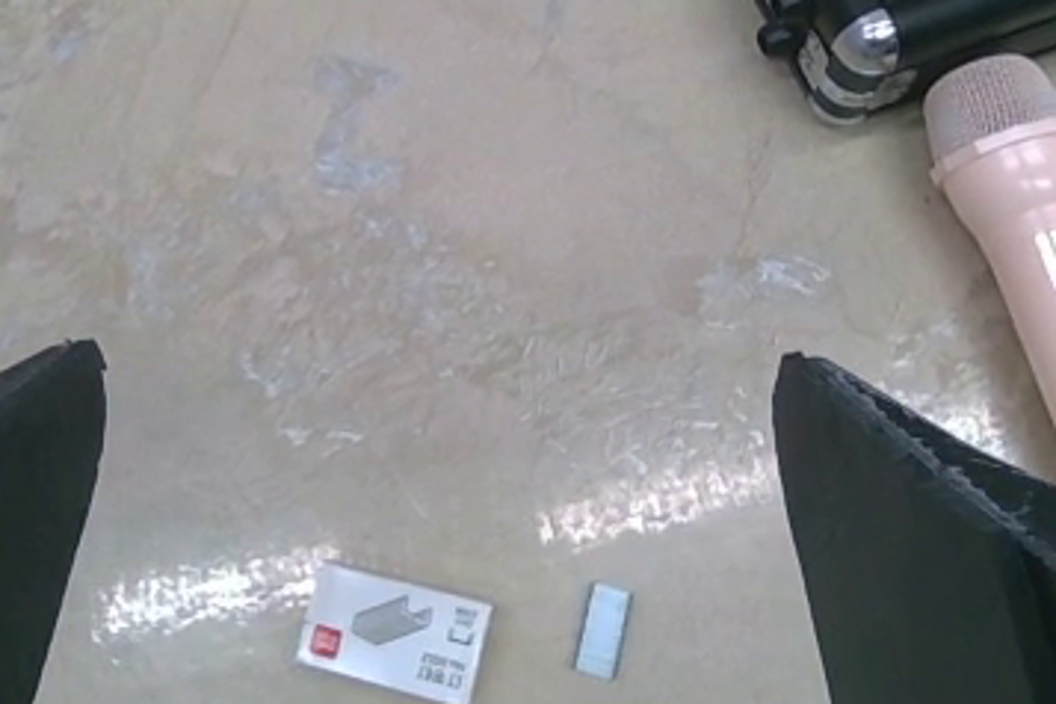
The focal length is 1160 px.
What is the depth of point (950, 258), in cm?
39.8
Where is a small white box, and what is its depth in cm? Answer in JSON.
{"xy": [380, 631], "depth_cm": 34.1}
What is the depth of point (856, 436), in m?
0.117
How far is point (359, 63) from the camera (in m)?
0.435
